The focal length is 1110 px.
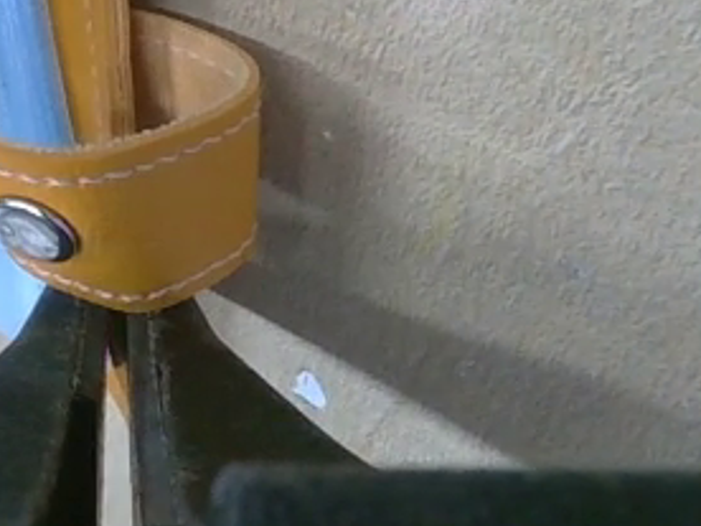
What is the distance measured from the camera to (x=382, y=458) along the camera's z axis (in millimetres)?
155

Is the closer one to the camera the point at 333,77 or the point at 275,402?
the point at 275,402

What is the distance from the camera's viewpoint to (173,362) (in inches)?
4.03

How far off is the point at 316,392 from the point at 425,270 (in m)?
0.03

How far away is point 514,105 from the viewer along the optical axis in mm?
117

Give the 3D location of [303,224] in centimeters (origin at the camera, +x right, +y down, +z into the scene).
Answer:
(-0.6, -0.5, 14.0)

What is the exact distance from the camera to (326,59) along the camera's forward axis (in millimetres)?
125

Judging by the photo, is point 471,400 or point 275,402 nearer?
point 275,402

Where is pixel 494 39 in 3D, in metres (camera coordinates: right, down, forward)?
(0.014, -0.023, 0.114)

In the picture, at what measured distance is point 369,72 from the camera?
123 mm

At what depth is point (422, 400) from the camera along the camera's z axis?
0.15 meters

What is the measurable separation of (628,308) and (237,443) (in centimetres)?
5.5

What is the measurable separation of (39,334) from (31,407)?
0.068 ft

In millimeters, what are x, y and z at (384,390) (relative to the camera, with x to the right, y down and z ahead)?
(4, 16, 148)

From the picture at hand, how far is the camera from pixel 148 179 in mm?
110

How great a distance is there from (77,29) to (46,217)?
0.03 m

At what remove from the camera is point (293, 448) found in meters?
0.08

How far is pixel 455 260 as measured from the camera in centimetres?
13.1

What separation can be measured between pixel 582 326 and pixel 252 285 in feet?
0.14
